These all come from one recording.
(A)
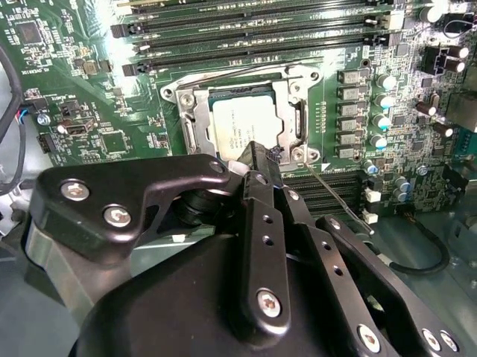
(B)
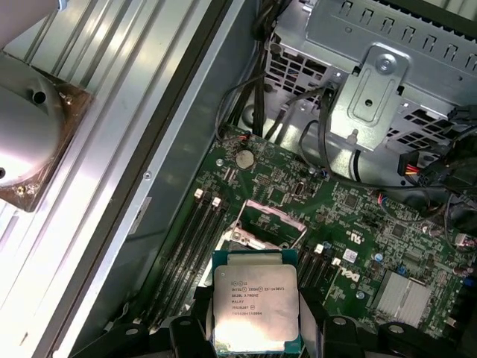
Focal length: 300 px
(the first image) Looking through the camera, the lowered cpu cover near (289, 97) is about 18.8 cm away.
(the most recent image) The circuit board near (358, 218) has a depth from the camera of 31.5 cm.
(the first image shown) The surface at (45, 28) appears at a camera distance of 17.1 cm.
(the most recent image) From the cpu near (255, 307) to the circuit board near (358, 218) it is 21.0 cm.
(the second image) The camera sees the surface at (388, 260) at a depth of 31.0 cm.
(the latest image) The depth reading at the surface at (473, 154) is 23.6 cm.
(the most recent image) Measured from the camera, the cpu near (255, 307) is 14.5 cm away.
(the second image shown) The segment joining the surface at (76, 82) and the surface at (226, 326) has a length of 34.4 cm.
